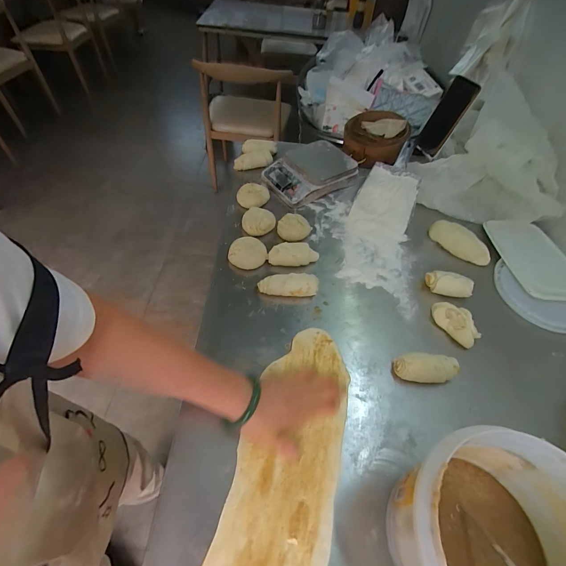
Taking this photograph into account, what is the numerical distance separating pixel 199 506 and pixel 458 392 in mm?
414

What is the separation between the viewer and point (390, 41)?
1139mm

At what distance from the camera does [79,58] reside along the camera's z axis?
2088 mm

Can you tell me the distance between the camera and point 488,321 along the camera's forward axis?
57.3cm

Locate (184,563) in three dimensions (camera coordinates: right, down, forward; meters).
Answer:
(-0.112, 0.319, 0.348)

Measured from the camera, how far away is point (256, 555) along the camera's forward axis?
0.354 metres

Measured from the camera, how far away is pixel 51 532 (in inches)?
12.73

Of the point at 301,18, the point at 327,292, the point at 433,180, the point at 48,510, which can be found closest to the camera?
the point at 48,510

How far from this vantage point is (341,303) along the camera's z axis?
578 mm

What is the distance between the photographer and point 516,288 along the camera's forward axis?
2.022 ft

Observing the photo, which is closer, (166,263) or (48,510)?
(48,510)

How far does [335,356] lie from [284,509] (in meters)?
0.221

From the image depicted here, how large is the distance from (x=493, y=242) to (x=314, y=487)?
2.074 feet

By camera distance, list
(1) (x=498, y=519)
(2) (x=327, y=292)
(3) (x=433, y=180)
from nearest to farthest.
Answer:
(1) (x=498, y=519), (2) (x=327, y=292), (3) (x=433, y=180)

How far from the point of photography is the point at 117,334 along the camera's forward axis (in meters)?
0.346

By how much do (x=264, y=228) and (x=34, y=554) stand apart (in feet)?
1.844

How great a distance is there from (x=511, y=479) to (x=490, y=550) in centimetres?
7.9

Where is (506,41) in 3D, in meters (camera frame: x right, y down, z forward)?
(0.659, -0.713, 0.908)

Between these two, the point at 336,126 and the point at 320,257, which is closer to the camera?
the point at 320,257

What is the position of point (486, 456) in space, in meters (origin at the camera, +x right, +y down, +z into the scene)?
(0.246, 0.210, 0.372)

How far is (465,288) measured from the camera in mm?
585

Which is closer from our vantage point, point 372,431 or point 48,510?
point 48,510

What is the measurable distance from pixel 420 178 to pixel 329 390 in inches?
22.38
